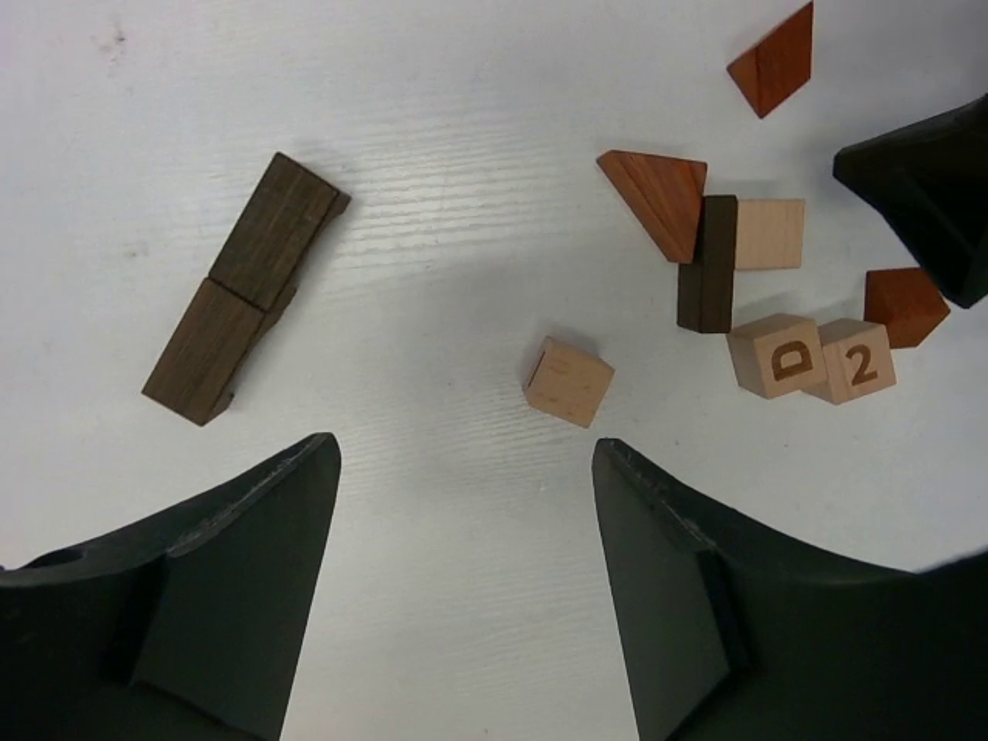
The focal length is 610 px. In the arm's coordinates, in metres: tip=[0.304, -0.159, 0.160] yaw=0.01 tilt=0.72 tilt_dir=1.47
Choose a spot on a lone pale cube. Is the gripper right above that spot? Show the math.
Lone pale cube: pixel (567, 382)
Going straight down, the gripper lands at: (449, 366)
Gap right in the picture ≈ 0.051 m
Gap up in the picture ≈ -0.004 m
Picture right, in the arm's axes = (cos(yaw), sin(yaw)) = (cos(0.01), sin(0.01)) = (1.000, 0.010)
Picture up, in the arm's axes = (-sin(yaw), cos(yaw)) = (-0.010, 1.000)
Move = gap right × picture right + gap up × picture up = 0.051 × (1.000, 0.010) + (-0.004) × (-0.010, 1.000) = (0.051, -0.003) m
Goal = tip + move = (0.304, -0.159) + (0.051, -0.003) = (0.355, -0.162) m
Distance to move = √(0.051² + (-0.003)²) = 0.051 m
Lined up (within 0.02 m)? 0.051 ≥ 0.02, so no
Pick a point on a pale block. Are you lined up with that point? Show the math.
Pale block: pixel (769, 233)
Going straight down, the gripper lands at: (449, 366)
Gap right in the picture ≈ 0.136 m
Gap up in the picture ≈ 0.061 m
Picture right, in the arm's axes = (cos(yaw), sin(yaw)) = (cos(0.01), sin(0.01)) = (1.000, 0.010)
Picture up, in the arm's axes = (-sin(yaw), cos(yaw)) = (-0.010, 1.000)
Move = gap right × picture right + gap up × picture up = 0.136 × (1.000, 0.010) + 0.061 × (-0.010, 1.000) = (0.135, 0.062) m
Goal = tip + move = (0.304, -0.159) + (0.135, 0.062) = (0.439, -0.097) m
Distance to move = √(0.135² + 0.062²) = 0.149 m
Lined up (within 0.02 m)? 0.149 ≥ 0.02, so no
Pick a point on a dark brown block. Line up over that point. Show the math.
Dark brown block: pixel (712, 261)
Going straight down, the gripper lands at: (449, 366)
Gap right in the picture ≈ 0.111 m
Gap up in the picture ≈ 0.049 m
Picture right, in the arm's axes = (cos(yaw), sin(yaw)) = (cos(0.01), sin(0.01)) = (1.000, 0.010)
Picture up, in the arm's axes = (-sin(yaw), cos(yaw)) = (-0.010, 1.000)
Move = gap right × picture right + gap up × picture up = 0.111 × (1.000, 0.010) + 0.049 × (-0.010, 1.000) = (0.111, 0.050) m
Goal = tip + move = (0.304, -0.159) + (0.111, 0.050) = (0.415, -0.109) m
Distance to move = √(0.111² + 0.050²) = 0.122 m
Lined up to begin with (within 0.02 m)? 0.122 ≥ 0.02, so no
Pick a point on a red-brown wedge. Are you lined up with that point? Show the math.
Red-brown wedge: pixel (656, 198)
Going straight down, the gripper lands at: (449, 366)
Gap right in the picture ≈ 0.086 m
Gap up in the picture ≈ 0.074 m
Picture right, in the arm's axes = (cos(yaw), sin(yaw)) = (cos(0.01), sin(0.01)) = (1.000, 0.010)
Picture up, in the arm's axes = (-sin(yaw), cos(yaw)) = (-0.010, 1.000)
Move = gap right × picture right + gap up × picture up = 0.086 × (1.000, 0.010) + 0.074 × (-0.010, 1.000) = (0.085, 0.075) m
Goal = tip + move = (0.304, -0.159) + (0.085, 0.075) = (0.389, -0.084) m
Distance to move = √(0.085² + 0.075²) = 0.113 m
Lined up (within 0.02 m)? 0.113 ≥ 0.02, so no
